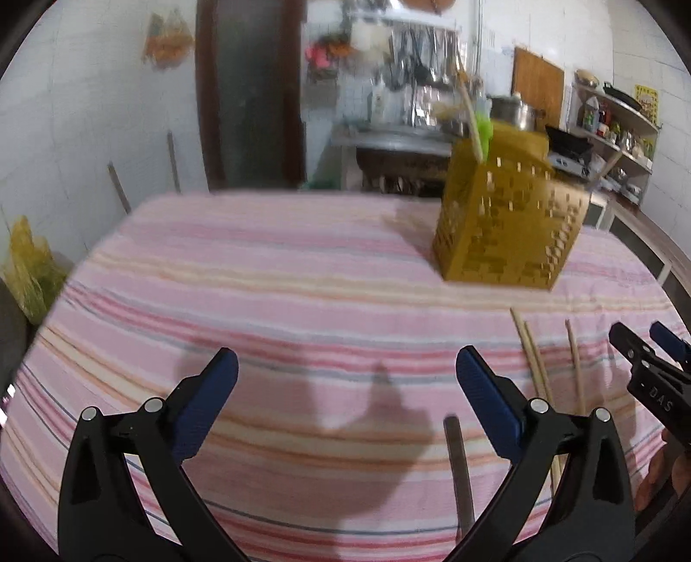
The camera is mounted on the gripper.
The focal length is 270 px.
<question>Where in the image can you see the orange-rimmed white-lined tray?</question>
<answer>No orange-rimmed white-lined tray visible.</answer>
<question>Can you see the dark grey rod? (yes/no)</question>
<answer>Yes.</answer>
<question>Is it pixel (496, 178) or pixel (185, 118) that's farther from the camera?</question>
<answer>Pixel (185, 118).</answer>
